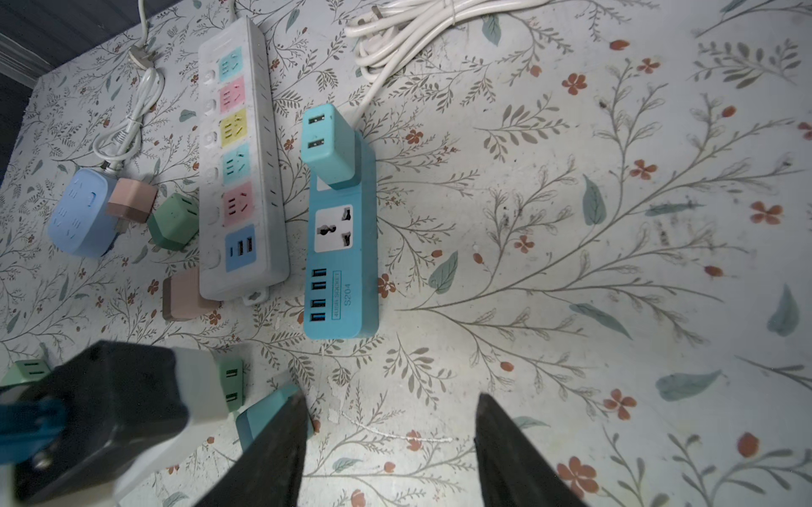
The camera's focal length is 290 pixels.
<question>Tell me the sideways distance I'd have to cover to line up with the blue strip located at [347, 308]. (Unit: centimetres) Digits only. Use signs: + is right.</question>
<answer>-2.9</answer>
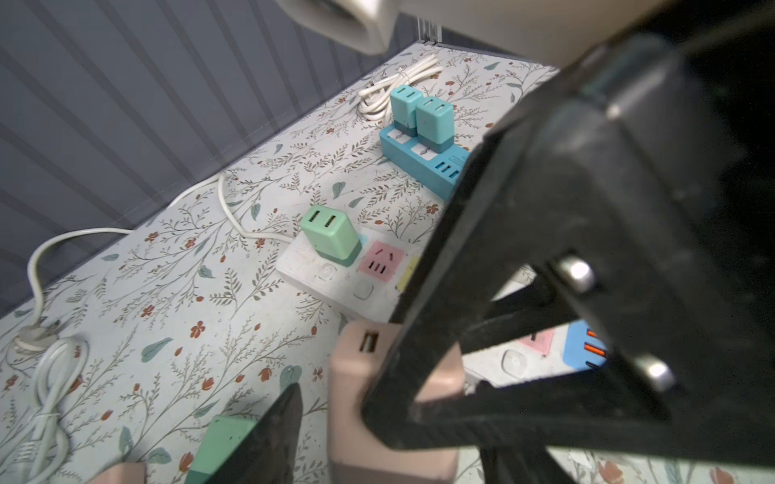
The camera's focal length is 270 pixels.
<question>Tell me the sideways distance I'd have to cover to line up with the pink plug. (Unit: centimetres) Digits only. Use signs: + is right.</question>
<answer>-0.8</answer>
